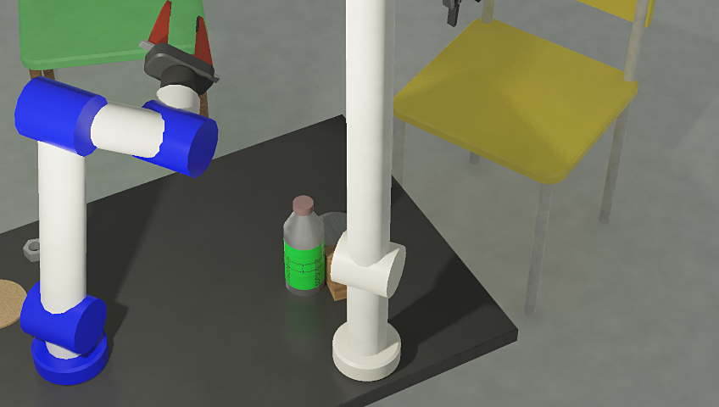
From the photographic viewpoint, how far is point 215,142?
1967 mm

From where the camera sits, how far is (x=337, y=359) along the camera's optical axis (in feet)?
6.85

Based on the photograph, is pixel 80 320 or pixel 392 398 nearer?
pixel 80 320

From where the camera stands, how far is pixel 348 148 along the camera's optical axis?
1.82 m

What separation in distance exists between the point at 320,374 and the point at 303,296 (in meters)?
0.15

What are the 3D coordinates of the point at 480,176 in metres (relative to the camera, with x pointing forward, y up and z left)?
(3.760, 0.069, -0.313)

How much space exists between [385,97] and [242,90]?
7.522 ft

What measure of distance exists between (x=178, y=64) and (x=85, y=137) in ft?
0.68

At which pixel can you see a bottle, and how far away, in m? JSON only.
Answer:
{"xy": [303, 249], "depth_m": 2.137}

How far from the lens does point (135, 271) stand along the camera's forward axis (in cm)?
224.2

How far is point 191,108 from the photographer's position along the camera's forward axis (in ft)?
6.42

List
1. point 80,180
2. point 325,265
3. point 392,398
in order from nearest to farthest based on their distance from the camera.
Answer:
point 80,180, point 325,265, point 392,398

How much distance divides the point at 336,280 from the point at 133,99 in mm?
2107

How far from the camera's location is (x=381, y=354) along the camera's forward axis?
82.00 inches

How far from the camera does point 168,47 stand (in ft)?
6.57

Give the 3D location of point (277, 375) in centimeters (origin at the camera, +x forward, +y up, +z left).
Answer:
(209.9, -24.8, 11.8)

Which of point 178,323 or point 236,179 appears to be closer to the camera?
point 178,323

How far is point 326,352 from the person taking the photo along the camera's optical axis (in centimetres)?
213.1
